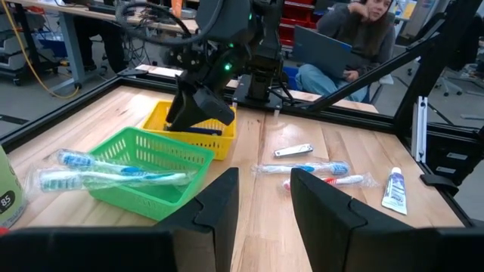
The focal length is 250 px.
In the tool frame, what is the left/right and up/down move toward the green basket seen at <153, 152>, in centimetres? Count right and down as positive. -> -15.4, 9.8
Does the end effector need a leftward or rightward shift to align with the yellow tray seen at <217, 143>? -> left
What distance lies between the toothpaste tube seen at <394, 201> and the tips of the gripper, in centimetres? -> 37.9
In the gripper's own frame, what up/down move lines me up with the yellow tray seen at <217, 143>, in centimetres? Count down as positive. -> 9.2
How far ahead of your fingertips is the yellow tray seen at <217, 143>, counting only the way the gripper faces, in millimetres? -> 281
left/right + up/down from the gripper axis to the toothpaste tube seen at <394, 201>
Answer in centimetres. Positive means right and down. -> 23.4, 17.7
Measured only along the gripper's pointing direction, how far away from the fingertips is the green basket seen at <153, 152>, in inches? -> 10.2
